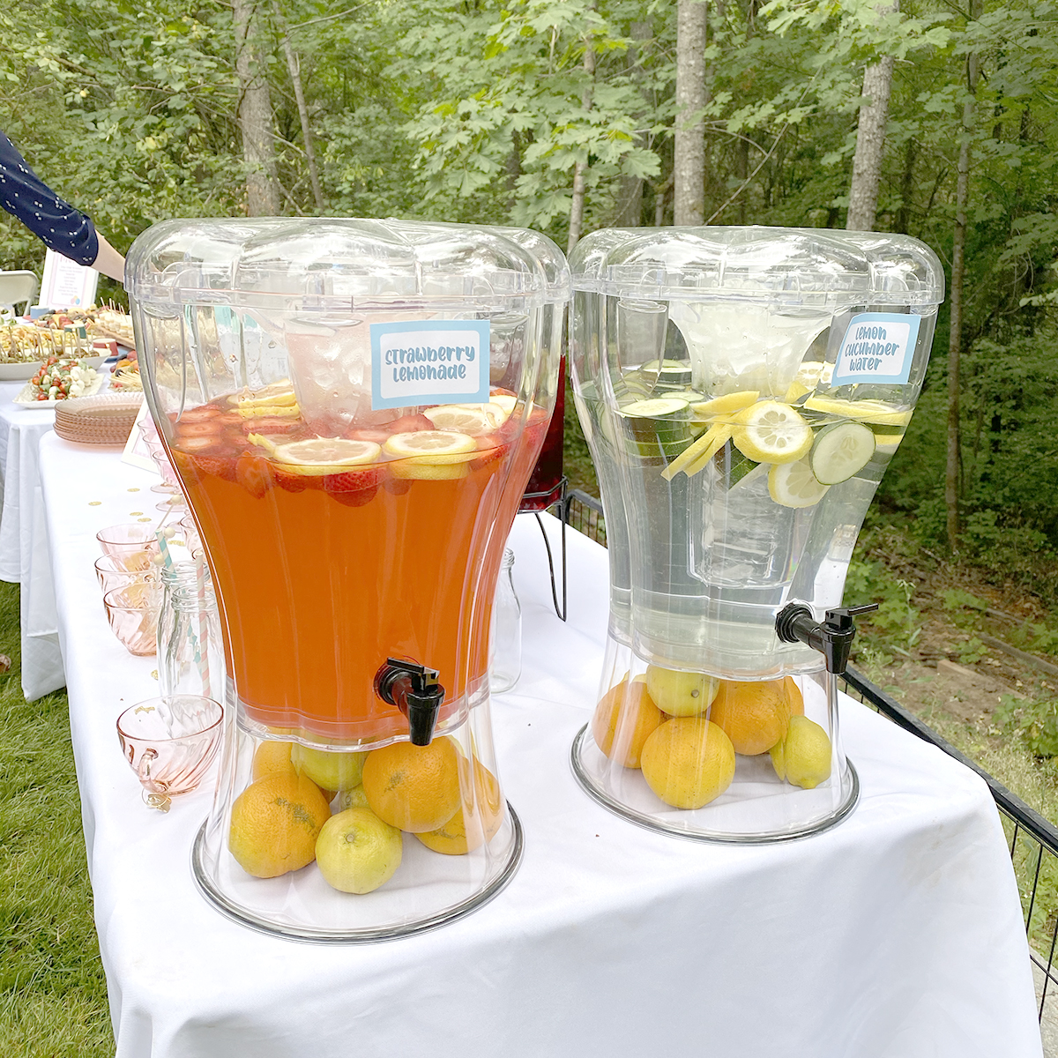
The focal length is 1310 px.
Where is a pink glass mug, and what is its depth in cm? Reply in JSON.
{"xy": [170, 744], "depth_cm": 98.9}
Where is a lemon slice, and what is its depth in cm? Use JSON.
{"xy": [860, 411], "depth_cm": 92.2}
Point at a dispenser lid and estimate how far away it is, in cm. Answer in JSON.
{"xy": [342, 264], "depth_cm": 80.0}
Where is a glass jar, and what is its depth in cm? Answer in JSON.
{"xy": [506, 630], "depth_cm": 118.2}
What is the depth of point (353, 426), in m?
0.818
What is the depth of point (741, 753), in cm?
99.0
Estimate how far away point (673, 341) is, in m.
0.931
